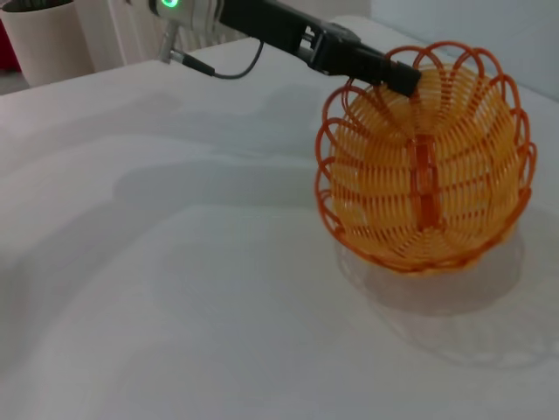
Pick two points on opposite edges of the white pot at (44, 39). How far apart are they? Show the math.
Physical size ≈ 21.0 cm
Edges: (13, 48), (81, 27)
Apparent size = √((81 − 13)² + (48 − 27)²) = 71 px
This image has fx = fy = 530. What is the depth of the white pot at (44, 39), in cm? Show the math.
Distance = focal length × physical size ÷ apparent size = 530 × 21.0 ÷ 71 = 156.8 cm
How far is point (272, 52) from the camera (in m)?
0.706
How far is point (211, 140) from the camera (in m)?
0.524
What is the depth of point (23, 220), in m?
0.440
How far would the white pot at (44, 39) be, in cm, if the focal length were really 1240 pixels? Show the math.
Distance = focal length × physical size ÷ apparent size = 1240 × 21.0 ÷ 71 = 366.8 cm
